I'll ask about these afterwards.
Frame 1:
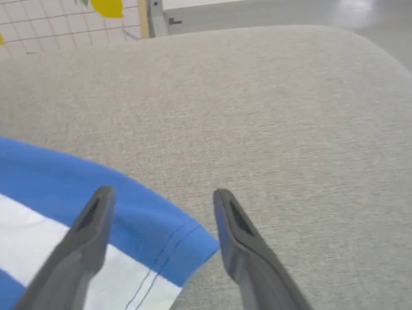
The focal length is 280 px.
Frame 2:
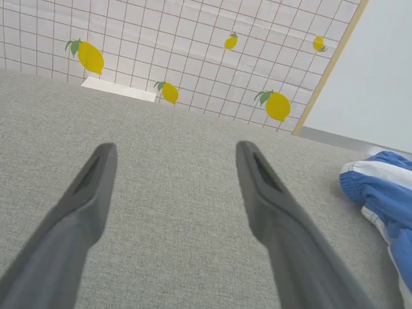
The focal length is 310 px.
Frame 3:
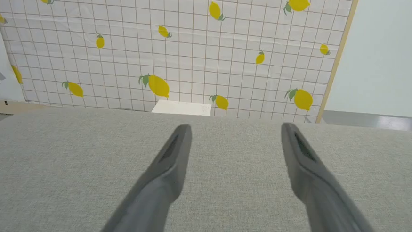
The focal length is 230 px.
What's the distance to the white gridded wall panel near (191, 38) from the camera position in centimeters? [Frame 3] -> 83.2 cm
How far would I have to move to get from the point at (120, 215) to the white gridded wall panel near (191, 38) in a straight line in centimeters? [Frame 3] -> 82.6 cm
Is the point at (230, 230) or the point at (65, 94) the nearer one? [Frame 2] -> The point at (230, 230)
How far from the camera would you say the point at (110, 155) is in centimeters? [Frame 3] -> 31.5 cm
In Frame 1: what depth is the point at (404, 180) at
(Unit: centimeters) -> 22.7 cm
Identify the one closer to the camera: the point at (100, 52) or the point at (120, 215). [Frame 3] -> The point at (120, 215)
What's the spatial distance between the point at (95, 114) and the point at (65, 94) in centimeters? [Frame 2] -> 6.3 cm
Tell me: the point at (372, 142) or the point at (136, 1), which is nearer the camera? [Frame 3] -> The point at (372, 142)
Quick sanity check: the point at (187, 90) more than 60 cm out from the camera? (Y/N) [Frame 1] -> N
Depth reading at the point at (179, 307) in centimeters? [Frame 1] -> 15.0 cm
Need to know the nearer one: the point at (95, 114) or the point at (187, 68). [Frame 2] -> The point at (95, 114)
